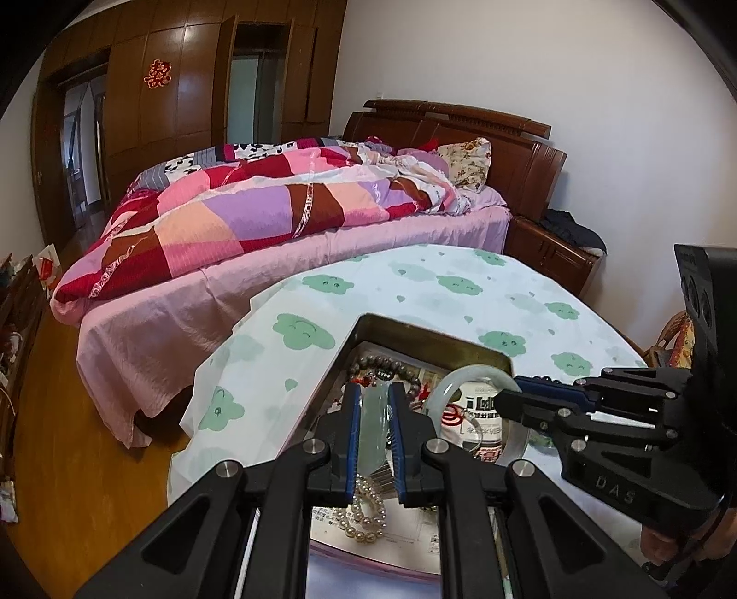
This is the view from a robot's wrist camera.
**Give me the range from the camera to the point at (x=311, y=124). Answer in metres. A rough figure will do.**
2.71

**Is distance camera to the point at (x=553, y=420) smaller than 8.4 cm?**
no

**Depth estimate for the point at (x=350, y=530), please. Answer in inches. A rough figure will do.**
5

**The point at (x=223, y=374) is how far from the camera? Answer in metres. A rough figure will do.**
0.23

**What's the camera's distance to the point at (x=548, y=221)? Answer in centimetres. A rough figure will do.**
131

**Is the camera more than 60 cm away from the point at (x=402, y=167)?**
yes

